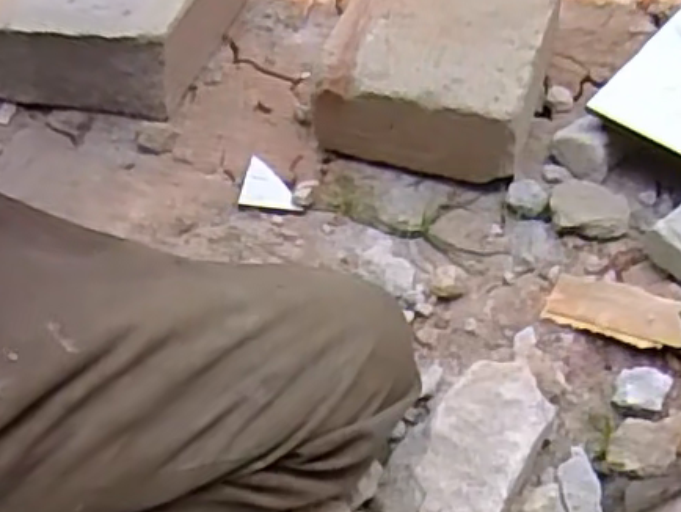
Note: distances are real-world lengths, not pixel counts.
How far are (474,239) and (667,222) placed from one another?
0.582 feet

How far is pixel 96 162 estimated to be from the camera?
927 millimetres

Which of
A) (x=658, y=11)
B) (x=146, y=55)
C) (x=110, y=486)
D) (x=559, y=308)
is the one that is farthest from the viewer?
(x=658, y=11)

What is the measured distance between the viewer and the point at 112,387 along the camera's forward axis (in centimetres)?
52.9

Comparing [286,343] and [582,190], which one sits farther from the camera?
[582,190]

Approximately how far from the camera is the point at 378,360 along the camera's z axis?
0.634m

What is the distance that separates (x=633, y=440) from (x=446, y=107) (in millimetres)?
334

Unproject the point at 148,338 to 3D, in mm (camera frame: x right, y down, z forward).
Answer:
(-108, 46, 550)

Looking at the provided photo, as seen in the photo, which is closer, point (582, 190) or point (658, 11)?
point (582, 190)

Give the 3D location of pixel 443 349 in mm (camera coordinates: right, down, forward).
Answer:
(90, 80, 809)

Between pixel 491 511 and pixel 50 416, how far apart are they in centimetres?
30.0

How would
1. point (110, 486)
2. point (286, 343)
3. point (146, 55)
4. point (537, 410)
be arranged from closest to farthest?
point (110, 486) < point (286, 343) < point (537, 410) < point (146, 55)

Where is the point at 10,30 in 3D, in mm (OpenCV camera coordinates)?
(-301, -208, 892)

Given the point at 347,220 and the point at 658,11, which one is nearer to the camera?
the point at 347,220

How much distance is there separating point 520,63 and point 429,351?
282 millimetres

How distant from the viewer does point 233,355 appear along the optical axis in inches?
22.68

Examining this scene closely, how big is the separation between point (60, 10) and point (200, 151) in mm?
181

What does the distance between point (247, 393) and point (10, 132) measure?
0.501 metres

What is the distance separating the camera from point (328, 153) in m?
0.946

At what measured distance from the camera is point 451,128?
853 millimetres

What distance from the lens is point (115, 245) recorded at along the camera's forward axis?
24.39 inches

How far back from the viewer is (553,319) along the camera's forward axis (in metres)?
0.815

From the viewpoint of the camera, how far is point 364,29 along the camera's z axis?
0.907 m
